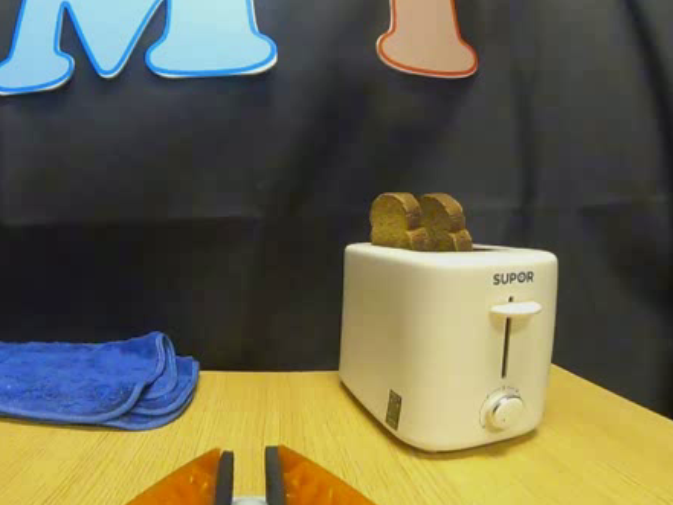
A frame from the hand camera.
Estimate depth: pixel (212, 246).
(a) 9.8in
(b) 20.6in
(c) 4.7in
b
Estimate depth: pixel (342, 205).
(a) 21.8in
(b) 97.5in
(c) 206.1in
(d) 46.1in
a
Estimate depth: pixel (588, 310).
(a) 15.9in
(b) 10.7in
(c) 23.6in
c
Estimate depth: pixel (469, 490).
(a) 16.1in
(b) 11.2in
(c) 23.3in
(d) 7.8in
b
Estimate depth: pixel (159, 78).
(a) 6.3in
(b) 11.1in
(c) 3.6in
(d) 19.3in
d
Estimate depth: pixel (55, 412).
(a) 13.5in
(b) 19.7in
a
